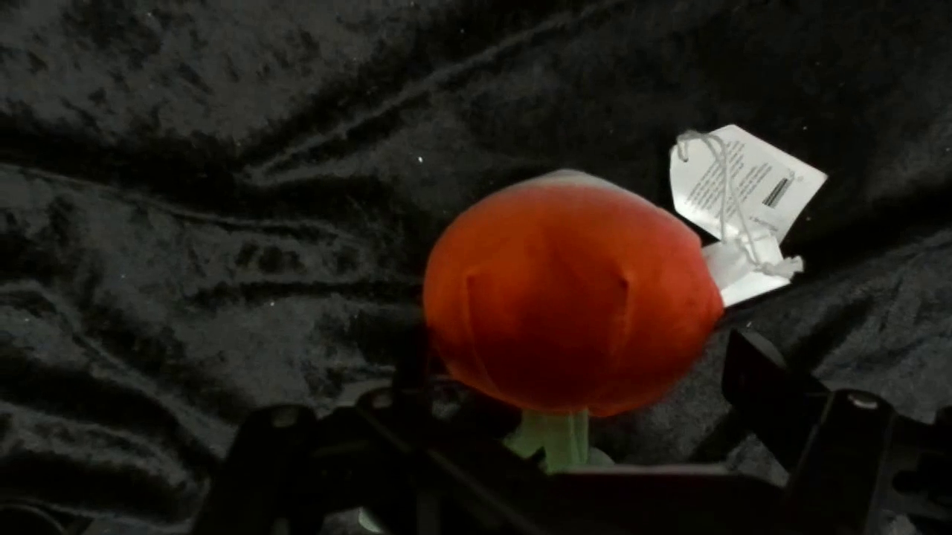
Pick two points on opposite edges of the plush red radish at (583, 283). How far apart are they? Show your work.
True span ~ 6.8 cm
Edges: (476, 389), (660, 208)
Apparent span = sqrt((660 - 476)**2 + (389 - 208)**2) = 258 px
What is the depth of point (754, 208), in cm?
19.4
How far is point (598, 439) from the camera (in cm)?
23.3
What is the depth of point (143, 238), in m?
0.202
